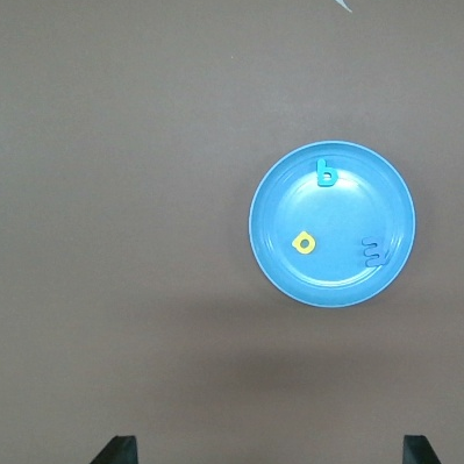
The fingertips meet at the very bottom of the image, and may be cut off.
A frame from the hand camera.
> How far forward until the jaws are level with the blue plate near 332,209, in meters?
about 0.394 m
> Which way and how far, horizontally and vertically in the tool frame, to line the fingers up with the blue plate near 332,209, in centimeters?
right: 4.8 cm, up: 10.9 cm
